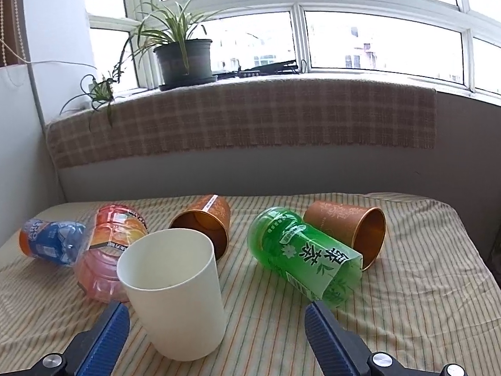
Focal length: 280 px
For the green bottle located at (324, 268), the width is 5.7 cm.
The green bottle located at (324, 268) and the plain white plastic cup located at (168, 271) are 13.7 cm apart.
